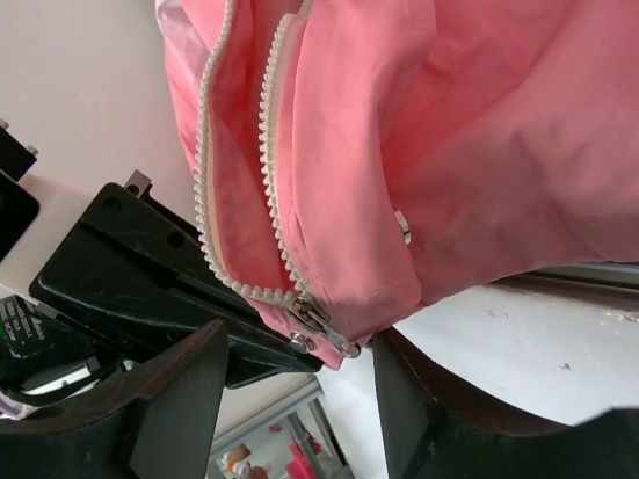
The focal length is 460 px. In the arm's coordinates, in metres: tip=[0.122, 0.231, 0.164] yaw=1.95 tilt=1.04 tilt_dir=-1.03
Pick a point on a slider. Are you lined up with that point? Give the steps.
Slider: pixel (310, 312)
Going straight down, the gripper lands at: (299, 332)
Offset right in the image ≈ 0.001 m
Offset up in the image ≈ 0.014 m
Image right, in the arm's axes = (cos(yaw), sin(yaw)) = (cos(1.95), sin(1.95)) = (-0.370, 0.929)
Image up, in the arm's axes = (-sin(yaw), cos(yaw)) = (-0.929, -0.370)
Move = offset right * image right + offset up * image up = 0.001 * (-0.370, 0.929) + 0.014 * (-0.929, -0.370) = (-0.013, -0.004) m
New position = tip + move = (0.122, 0.231) + (-0.013, -0.004) = (0.109, 0.227) m
Distance to move = sqrt((-0.013)^2 + (-0.004)^2) = 0.014 m
Lined up (within 0.02 m)? 0.014 < 0.02, so yes
